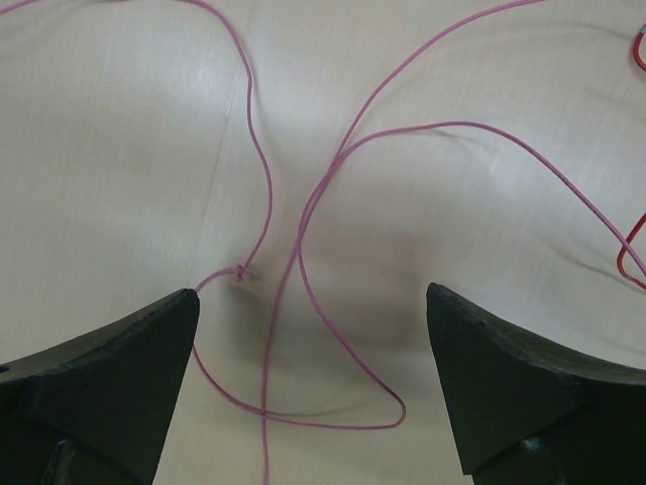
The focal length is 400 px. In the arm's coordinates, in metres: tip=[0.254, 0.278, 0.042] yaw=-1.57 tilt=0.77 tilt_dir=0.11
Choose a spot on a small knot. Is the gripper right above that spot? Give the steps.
Small knot: pixel (239, 271)
Spot straight below the gripper: (317, 285)
Gap right in the picture ≈ -0.033 m
Gap up in the picture ≈ 0.006 m
Picture right, in the arm's axes = (cos(yaw), sin(yaw)) = (cos(-1.57), sin(-1.57)) = (0.001, -1.000)
Picture up, in the arm's axes = (-sin(yaw), cos(yaw)) = (1.000, 0.001)
Move = gap right × picture right + gap up × picture up = -0.033 × (0.001, -1.000) + 0.006 × (1.000, 0.001) = (0.006, 0.033) m
Target = tip + move = (0.254, 0.278) + (0.006, 0.033) = (0.260, 0.311) m
Length of the move = √(0.006² + 0.033²) = 0.034 m
Lined up (within 0.02 m)? 0.034 ≥ 0.02, so no
